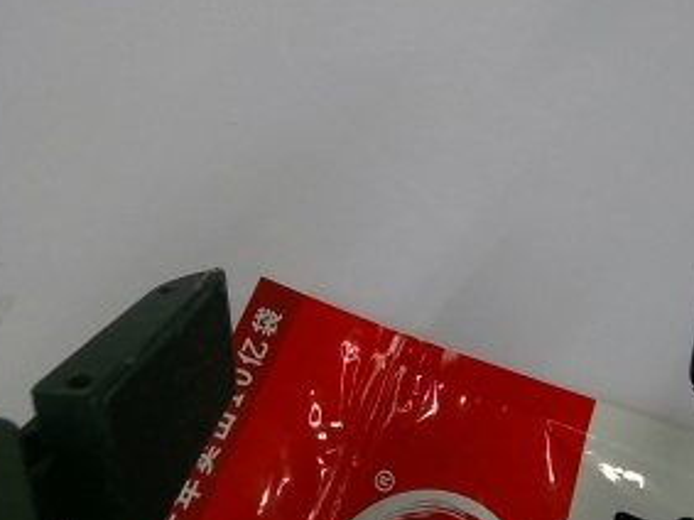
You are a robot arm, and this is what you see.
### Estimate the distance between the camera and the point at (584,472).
5.2 inches.

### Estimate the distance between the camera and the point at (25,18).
10.5 inches.

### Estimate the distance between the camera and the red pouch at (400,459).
5.6 inches.

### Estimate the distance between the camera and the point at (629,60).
7.6 inches.

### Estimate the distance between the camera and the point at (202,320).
3.4 inches.

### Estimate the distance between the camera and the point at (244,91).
8.8 inches.

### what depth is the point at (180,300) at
3.4 inches.

